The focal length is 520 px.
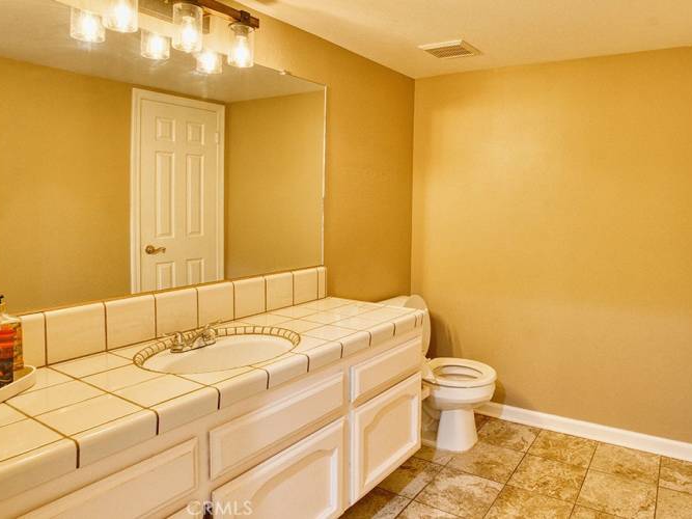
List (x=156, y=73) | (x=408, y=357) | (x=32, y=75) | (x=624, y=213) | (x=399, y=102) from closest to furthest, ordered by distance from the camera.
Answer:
(x=32, y=75)
(x=156, y=73)
(x=408, y=357)
(x=624, y=213)
(x=399, y=102)

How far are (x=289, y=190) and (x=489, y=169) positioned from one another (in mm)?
1299

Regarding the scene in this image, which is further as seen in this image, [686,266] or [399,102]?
[399,102]

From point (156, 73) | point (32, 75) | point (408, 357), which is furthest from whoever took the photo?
point (408, 357)

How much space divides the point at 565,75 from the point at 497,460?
2121 millimetres

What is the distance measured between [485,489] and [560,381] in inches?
36.0

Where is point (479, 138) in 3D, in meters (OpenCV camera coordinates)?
(0.82, -0.74, 3.15)

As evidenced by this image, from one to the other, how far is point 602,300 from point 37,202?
8.74 feet

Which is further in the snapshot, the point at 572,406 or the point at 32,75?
the point at 572,406

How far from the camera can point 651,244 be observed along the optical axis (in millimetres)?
2668

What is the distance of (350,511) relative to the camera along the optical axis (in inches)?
89.1

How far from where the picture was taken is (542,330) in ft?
9.93

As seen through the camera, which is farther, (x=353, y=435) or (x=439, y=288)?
(x=439, y=288)

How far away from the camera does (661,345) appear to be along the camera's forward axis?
268 cm

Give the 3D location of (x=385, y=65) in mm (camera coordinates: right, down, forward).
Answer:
(235, -1142, 3080)

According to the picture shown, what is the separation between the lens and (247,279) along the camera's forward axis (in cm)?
228

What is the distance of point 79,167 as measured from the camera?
1.69 m

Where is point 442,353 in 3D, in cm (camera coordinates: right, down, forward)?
(64, 62, 341)

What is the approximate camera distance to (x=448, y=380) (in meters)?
2.78

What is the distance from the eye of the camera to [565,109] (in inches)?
113

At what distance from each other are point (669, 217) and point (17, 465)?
2851 mm

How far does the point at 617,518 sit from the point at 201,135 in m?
2.33

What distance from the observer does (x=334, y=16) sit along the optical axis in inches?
91.1
